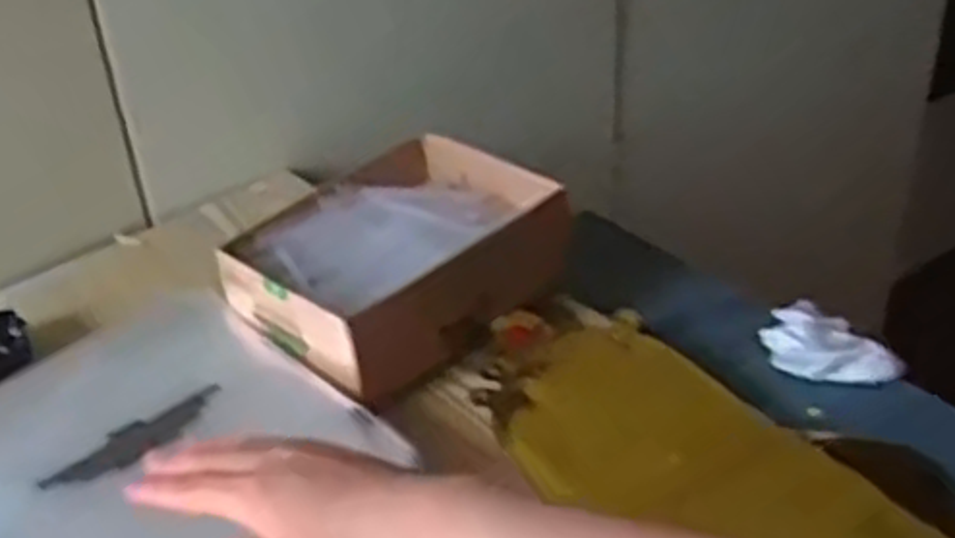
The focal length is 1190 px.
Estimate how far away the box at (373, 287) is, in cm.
73.2
